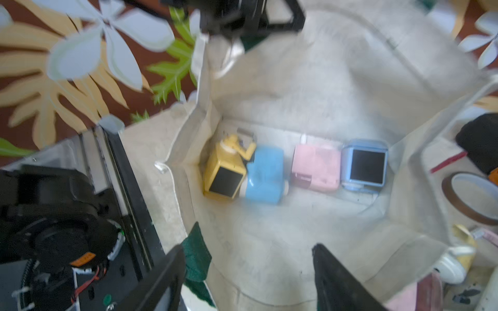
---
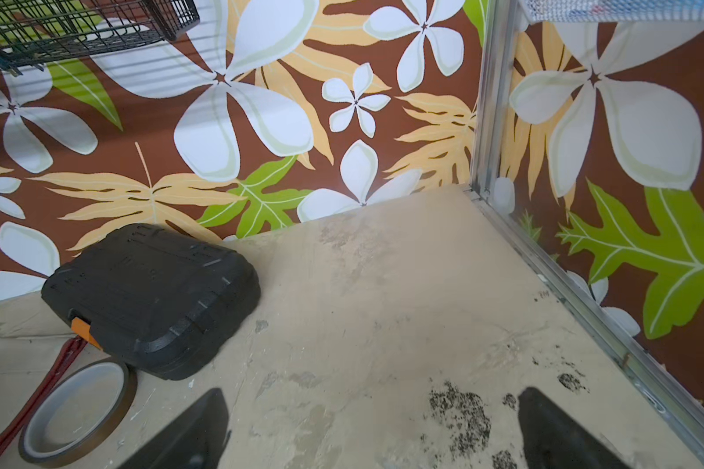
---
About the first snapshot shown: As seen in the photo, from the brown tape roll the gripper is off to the left.
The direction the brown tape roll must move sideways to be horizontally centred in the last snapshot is right.
